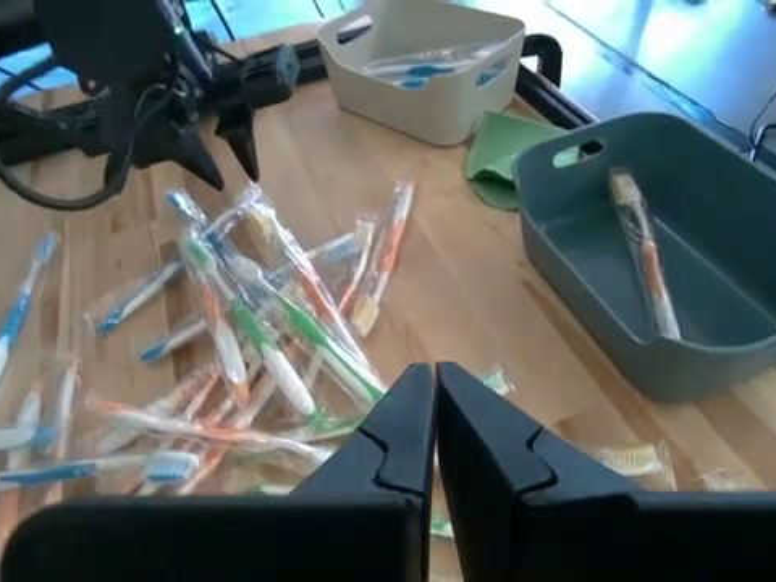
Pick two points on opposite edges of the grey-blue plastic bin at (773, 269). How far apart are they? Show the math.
Actual span ~ 15.3 cm
Edge pixels: (580, 319), (760, 171)
Span in pixels = sqrt((760 - 580)**2 + (319 - 171)**2) = 233 px
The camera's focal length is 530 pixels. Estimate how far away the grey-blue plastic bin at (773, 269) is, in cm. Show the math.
Distance = focal length * actual span / span in pixels = 530 * 15.3 / 233 = 34.8 cm
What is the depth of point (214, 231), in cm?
46.3
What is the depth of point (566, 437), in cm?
31.8
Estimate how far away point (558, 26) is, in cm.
254.1
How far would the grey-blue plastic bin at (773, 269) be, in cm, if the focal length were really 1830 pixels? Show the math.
Distance = focal length * actual span / span in pixels = 1830 * 15.3 / 233 = 120.2 cm
